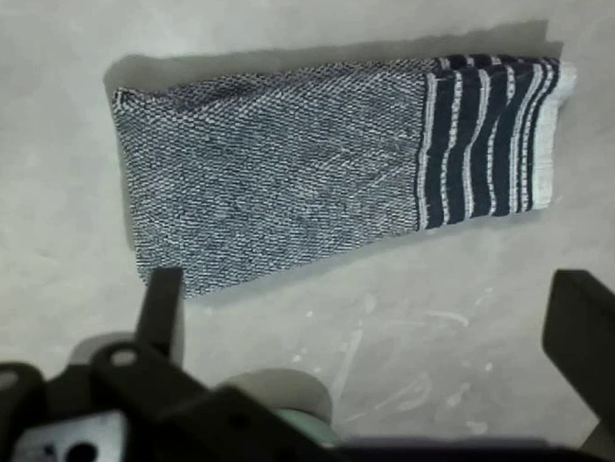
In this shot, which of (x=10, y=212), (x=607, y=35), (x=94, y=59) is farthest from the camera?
(x=607, y=35)

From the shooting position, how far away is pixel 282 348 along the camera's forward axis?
0.633 meters

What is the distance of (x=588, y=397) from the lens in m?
0.149

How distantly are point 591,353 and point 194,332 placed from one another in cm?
47.2

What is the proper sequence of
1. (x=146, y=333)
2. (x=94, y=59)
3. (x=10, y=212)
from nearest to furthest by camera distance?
(x=146, y=333), (x=94, y=59), (x=10, y=212)

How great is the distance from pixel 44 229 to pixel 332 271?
0.815 feet

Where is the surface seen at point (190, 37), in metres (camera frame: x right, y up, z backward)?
(-0.079, 0.130, -0.442)

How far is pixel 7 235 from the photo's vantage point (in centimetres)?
48.1

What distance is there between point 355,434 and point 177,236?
1.258ft

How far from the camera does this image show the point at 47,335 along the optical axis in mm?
541

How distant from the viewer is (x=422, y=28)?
0.493 metres

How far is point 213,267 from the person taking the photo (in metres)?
0.482

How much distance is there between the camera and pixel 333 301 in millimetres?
620

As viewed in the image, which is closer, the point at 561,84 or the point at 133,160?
the point at 133,160

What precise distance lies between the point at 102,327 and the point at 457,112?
331mm

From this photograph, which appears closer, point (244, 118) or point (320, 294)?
point (244, 118)

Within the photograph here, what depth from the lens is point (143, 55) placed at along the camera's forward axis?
1.438 feet

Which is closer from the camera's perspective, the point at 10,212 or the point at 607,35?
the point at 10,212

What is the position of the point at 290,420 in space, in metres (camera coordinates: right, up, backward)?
(-0.018, -0.180, -0.644)

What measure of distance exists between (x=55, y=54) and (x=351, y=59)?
207mm

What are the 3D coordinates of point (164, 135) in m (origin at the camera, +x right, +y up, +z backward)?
(-0.092, 0.061, -0.422)

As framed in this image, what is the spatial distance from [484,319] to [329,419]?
190 mm

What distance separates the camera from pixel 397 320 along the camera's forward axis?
0.662 metres
